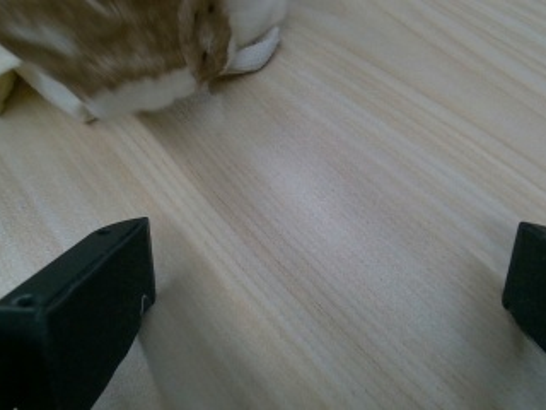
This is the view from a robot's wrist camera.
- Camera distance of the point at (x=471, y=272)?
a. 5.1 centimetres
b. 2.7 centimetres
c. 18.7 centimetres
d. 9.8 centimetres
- d. 9.8 centimetres
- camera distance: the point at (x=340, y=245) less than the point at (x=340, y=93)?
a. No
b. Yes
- b. Yes
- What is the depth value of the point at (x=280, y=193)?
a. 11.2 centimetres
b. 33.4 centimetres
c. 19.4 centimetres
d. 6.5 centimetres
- a. 11.2 centimetres
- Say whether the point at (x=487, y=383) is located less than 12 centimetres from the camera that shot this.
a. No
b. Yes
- b. Yes
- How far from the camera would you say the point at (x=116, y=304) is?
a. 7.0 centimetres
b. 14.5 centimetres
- a. 7.0 centimetres
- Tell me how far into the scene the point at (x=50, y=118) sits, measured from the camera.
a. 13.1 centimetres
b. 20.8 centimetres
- a. 13.1 centimetres
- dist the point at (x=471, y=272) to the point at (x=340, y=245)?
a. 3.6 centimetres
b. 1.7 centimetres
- a. 3.6 centimetres
